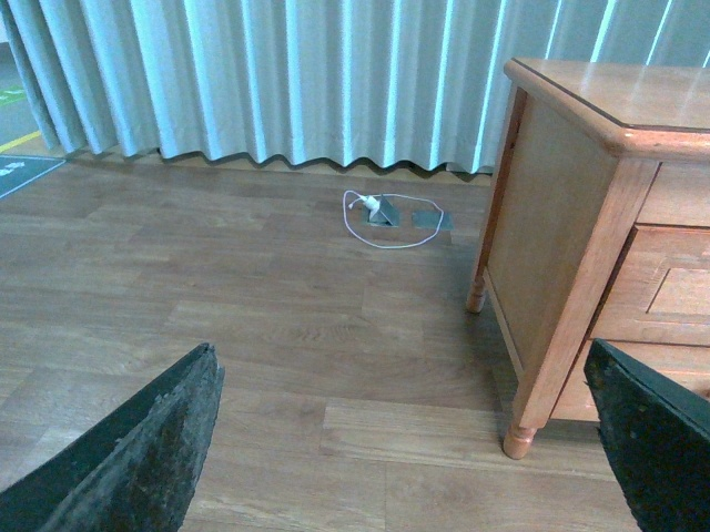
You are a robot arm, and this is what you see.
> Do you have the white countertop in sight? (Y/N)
N
> Point to a cabinet, then give the depth in millimetres.
(x=555, y=222), 537mm
